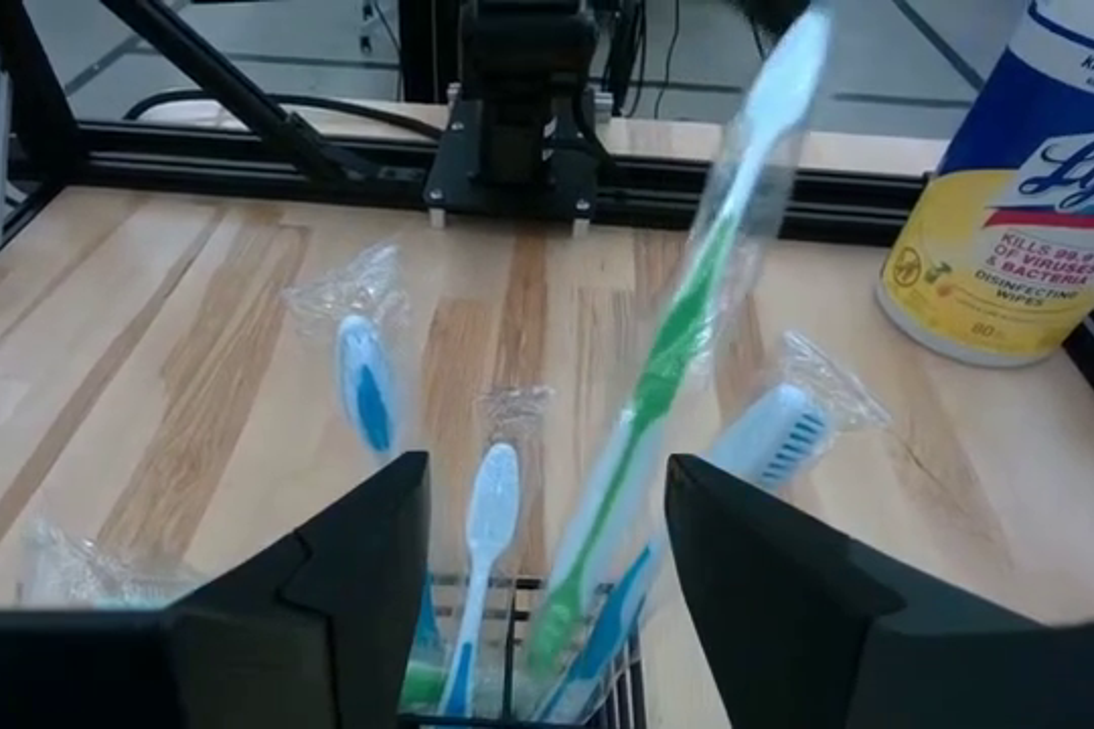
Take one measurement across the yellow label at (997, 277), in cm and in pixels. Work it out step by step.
Real size ≈ 8.3 cm
Edge pixels: (962, 344), (1031, 215)
Size in pixels = √((1031 - 962)² + (344 - 215)²) = 146 px
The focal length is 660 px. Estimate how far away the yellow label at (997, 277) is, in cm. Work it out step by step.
Distance = focal length · real size / size in pixels = 660 · 8.3 / 146 = 37.5 cm
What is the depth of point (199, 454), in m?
0.349
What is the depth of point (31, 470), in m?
0.340
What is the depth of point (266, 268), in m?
0.459
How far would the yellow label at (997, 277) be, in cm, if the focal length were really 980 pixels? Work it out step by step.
Distance = focal length · real size / size in pixels = 980 · 8.3 / 146 = 55.7 cm
